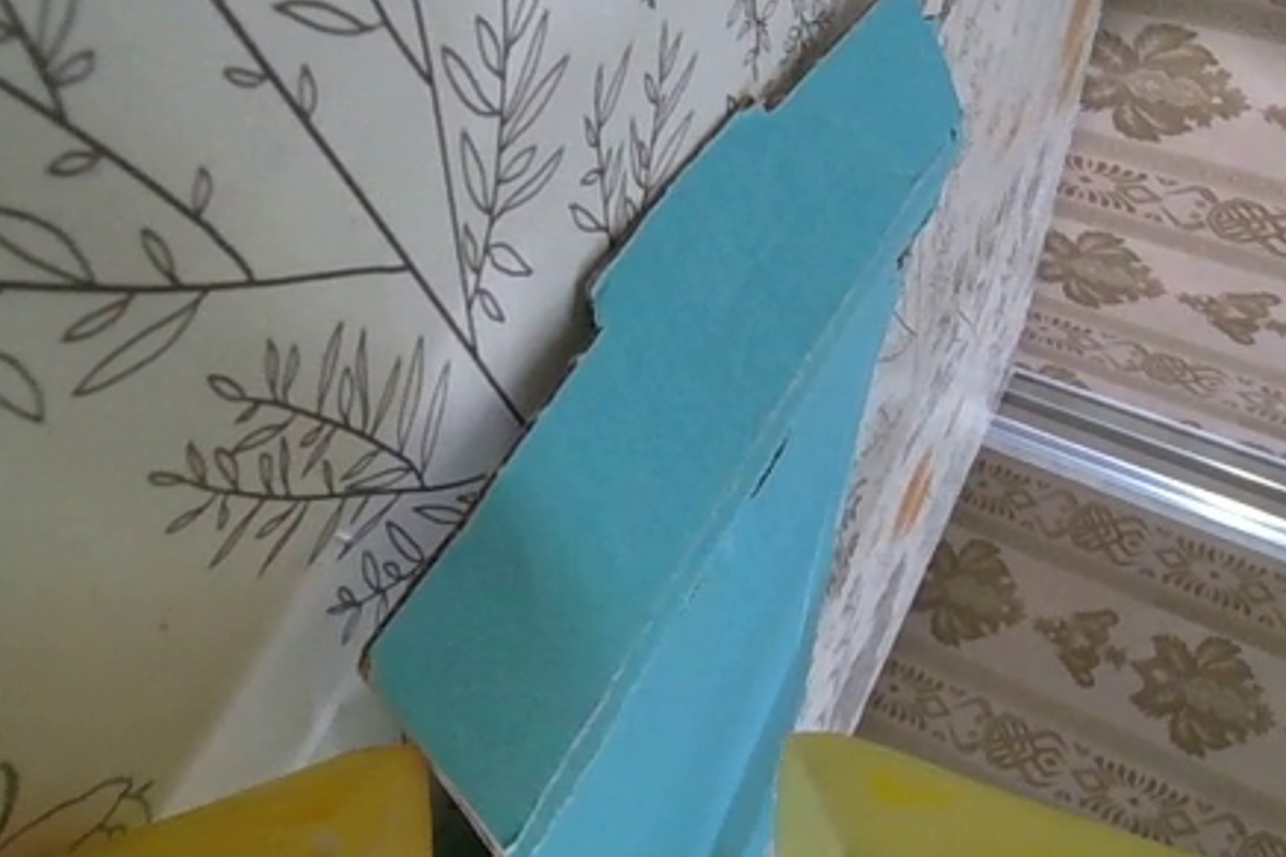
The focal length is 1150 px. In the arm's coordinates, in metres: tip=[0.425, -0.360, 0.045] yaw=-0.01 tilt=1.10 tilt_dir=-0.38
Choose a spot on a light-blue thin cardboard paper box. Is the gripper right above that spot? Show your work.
Light-blue thin cardboard paper box: at (595, 661)
Spot straight below the gripper: (472, 727)
Error right in the picture ≈ 0.012 m
Error up in the picture ≈ -0.003 m
Picture right, in the arm's axes = (cos(yaw), sin(yaw)) = (cos(-0.01), sin(-0.01)) = (1.000, -0.010)
Picture up, in the arm's axes = (-sin(yaw), cos(yaw)) = (0.010, 1.000)
Move = error right × picture right + error up × picture up = 0.012 × (1.000, -0.010) + (-0.003) × (0.010, 1.000) = (0.012, -0.003) m
Goal = tip + move = (0.425, -0.360) + (0.012, -0.003) = (0.437, -0.363) m
Distance to move = √(0.012² + (-0.003)²) = 0.012 m
Lined up (within 0.02 m)? 0.012 < 0.02, so yes
